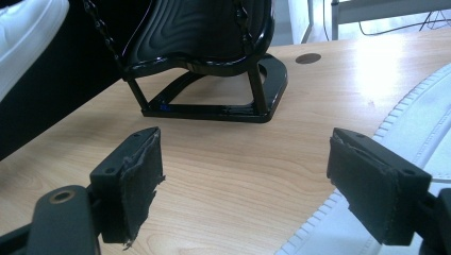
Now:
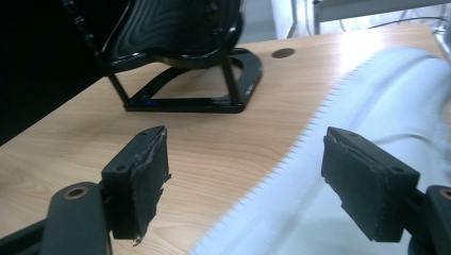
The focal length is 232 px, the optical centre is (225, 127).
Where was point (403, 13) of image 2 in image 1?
[427, 15]
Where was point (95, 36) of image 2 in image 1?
[115, 40]
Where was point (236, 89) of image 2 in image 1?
[263, 98]
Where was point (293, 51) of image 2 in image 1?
[318, 57]
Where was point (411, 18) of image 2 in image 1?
[435, 20]
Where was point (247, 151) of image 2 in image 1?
[276, 166]
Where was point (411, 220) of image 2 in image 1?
on the gripper
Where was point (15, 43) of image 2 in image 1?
hidden
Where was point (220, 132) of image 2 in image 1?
[245, 143]
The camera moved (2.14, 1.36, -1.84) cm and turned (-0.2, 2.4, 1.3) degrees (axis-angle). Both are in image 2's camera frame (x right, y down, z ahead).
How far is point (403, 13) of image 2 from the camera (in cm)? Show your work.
Same point in image 1: (427, 15)
Lens distortion: small
Without the rotation = (427, 15) rotated by (0.2, -2.4, -1.3) degrees = (408, 14)
Parallax in x = 408 − 403 = 5 px, too small to triangulate
Depth by eye ≈ 169.8 cm
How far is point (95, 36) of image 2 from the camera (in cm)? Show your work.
Same point in image 1: (115, 40)
Lens distortion: small
Without the rotation = (115, 40) rotated by (0.2, -2.4, -1.3) degrees = (101, 40)
Parallax in x = 101 − 95 = 6 px, too small to triangulate
Depth by eye ≈ 40.7 cm
